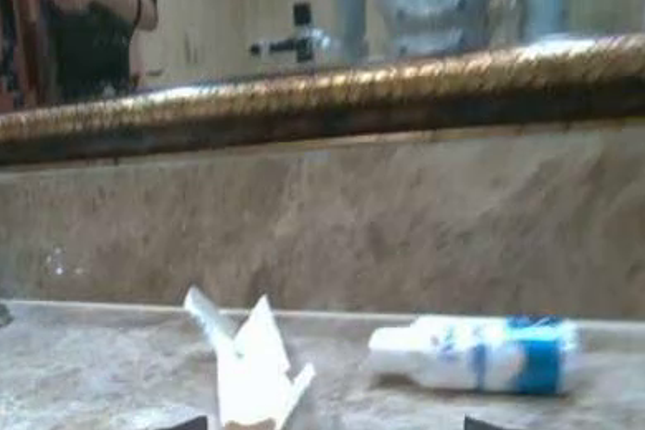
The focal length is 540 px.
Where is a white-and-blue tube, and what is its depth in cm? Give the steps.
Position in the image: (478, 351)
Endpoints: (369, 355), (576, 355)
Apparent span = 576 - 369 = 207 px
Physical span ≈ 14.0 cm
Depth = focal length × physical span / apparent span = 540 × 14.0 / 207 = 36.5 cm
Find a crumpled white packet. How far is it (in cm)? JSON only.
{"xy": [252, 374], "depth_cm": 36.8}
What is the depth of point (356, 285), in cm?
52.3
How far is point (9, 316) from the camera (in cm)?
61.6
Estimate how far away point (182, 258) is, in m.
0.585
